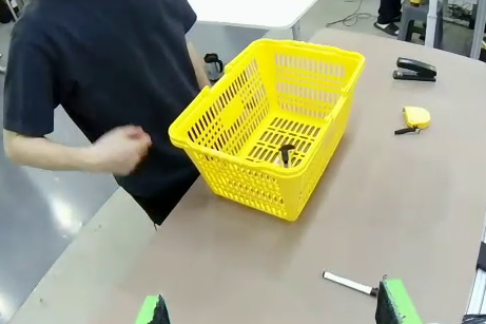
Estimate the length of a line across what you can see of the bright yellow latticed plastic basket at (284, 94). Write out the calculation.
Real size ≈ 36.7 cm
Edges: (223, 197), (300, 42)
Size in the image = √((300 − 223)² + (197 − 42)²) = 173 px
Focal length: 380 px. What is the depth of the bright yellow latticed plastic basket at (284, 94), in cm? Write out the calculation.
Depth = focal length × real size ÷ size in the image = 380 × 36.7 ÷ 173 = 80.6 cm
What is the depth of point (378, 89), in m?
0.93
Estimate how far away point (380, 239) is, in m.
0.67
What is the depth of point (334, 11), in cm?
314.7
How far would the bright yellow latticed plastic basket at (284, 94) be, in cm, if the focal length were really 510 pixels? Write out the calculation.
Depth = focal length × real size ÷ size in the image = 510 × 36.7 ÷ 173 = 108.2 cm
